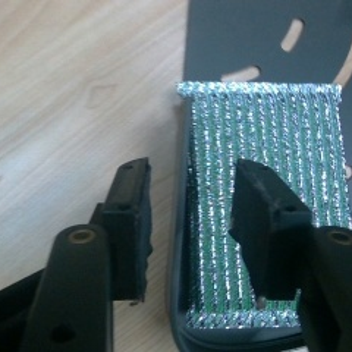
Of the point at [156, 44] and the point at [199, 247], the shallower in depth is the point at [199, 247].
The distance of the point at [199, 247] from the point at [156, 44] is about 0.12 m.
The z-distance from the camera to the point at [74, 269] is 0.06 m.
